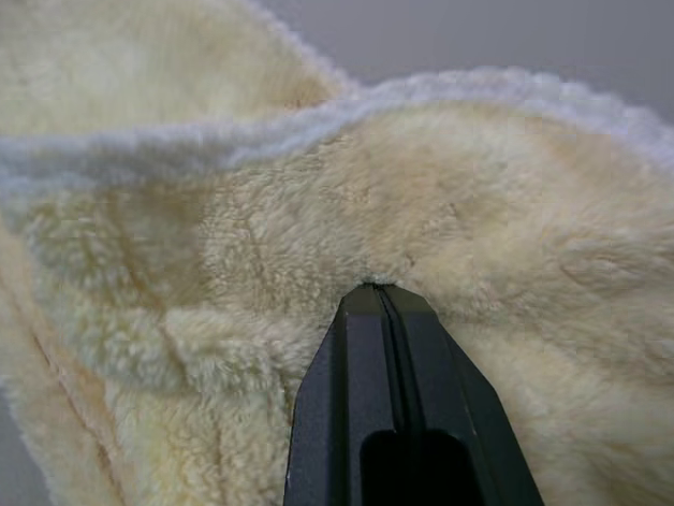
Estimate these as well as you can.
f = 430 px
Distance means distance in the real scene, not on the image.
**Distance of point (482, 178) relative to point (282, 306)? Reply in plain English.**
Point (482, 178) lies at a distance from point (282, 306) of about 0.051 m.

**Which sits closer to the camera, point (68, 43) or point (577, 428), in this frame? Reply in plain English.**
Of point (68, 43) and point (577, 428), the lower depth value goes to point (577, 428).

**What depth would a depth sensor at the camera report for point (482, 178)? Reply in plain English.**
From where the picture was taken, point (482, 178) is about 0.092 m away.

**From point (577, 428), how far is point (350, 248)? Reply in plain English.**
The estimated distance from point (350, 248) to point (577, 428) is 0.055 m.

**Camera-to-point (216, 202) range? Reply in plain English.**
The distance from the camera to point (216, 202) is 0.090 m.

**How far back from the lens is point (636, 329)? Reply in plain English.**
Looking through the camera, point (636, 329) is about 0.080 m away.

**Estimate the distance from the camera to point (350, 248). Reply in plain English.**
The estimated depth of point (350, 248) from the camera is 0.093 m.

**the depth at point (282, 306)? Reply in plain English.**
From the look of it, point (282, 306) is 0.088 m from the camera.

